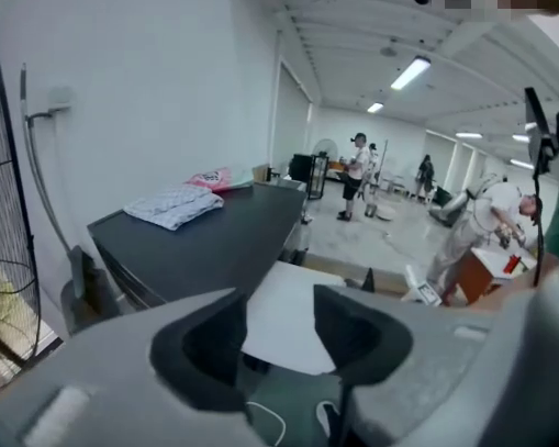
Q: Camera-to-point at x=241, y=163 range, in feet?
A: 5.0 feet.
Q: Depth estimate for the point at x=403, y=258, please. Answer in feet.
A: 7.6 feet.
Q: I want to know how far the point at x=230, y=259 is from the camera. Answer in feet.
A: 1.0 feet.
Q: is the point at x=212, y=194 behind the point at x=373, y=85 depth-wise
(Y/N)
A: N.
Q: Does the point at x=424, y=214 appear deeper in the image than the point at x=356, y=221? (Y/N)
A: Y.
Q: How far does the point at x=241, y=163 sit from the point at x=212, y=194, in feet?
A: 3.9 feet.
